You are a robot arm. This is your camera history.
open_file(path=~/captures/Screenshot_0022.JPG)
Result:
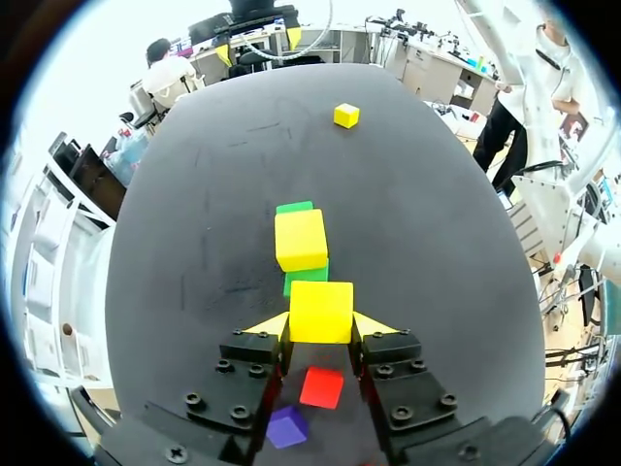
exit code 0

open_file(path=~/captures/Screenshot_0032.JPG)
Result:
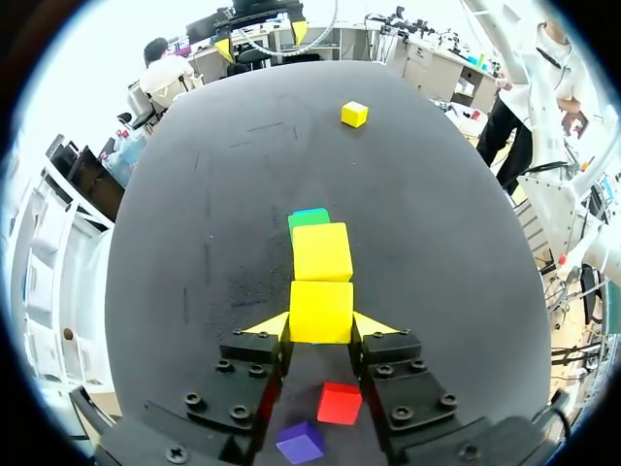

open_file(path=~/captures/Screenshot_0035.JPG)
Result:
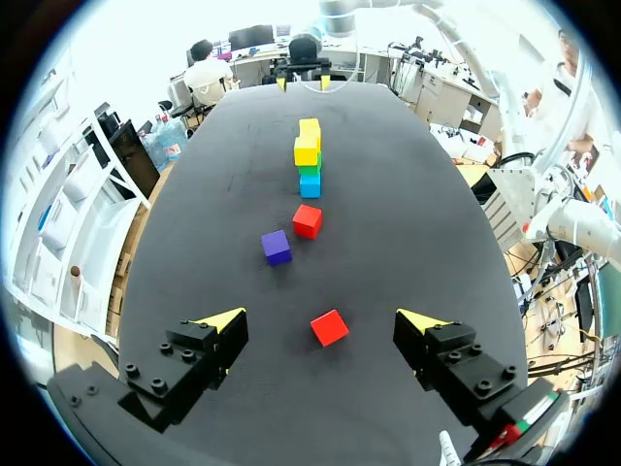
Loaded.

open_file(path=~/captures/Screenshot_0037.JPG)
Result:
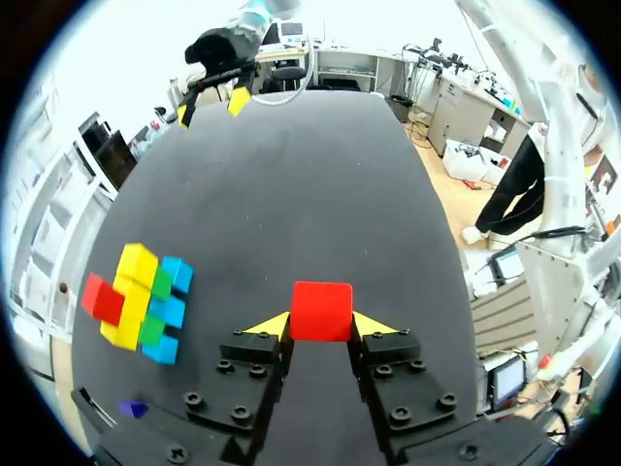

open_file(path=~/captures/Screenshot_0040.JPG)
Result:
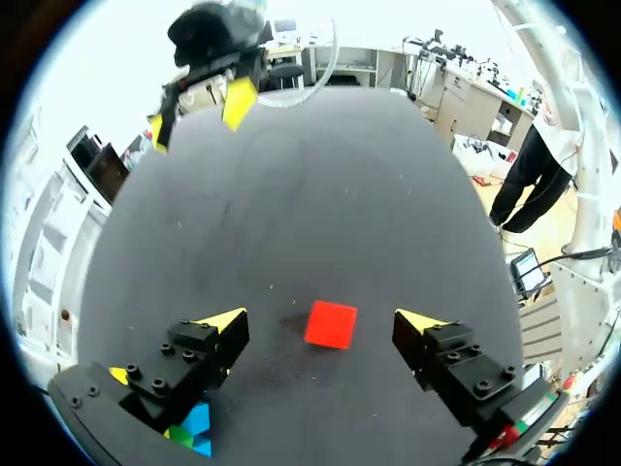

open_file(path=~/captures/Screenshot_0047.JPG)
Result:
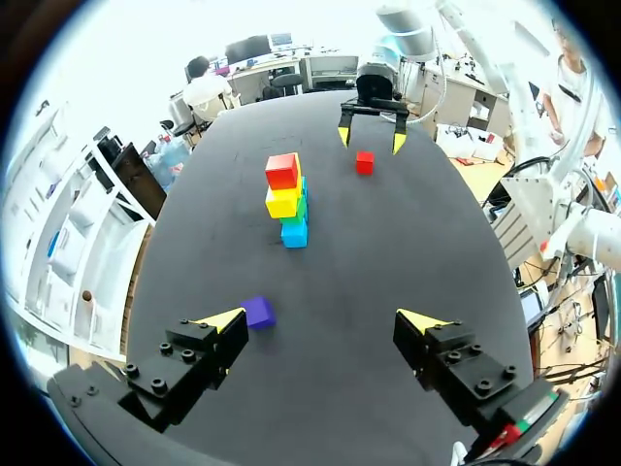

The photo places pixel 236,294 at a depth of 25.8 centimetres.
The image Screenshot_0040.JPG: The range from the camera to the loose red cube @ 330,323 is 13.2 centimetres.
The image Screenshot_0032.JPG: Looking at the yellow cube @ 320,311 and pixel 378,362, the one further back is the yellow cube @ 320,311.
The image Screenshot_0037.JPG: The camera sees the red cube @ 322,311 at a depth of 9.5 centimetres.
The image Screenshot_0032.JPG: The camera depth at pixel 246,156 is 26.5 centimetres.
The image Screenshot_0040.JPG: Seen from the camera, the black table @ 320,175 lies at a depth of 24.7 centimetres.
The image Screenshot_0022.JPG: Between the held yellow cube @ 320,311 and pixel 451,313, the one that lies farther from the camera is pixel 451,313.
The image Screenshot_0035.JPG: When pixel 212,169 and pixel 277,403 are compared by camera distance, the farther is pixel 212,169.
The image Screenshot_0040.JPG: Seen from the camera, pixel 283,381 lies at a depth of 13.6 centimetres.
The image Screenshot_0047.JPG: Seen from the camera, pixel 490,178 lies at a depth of 142.1 centimetres.
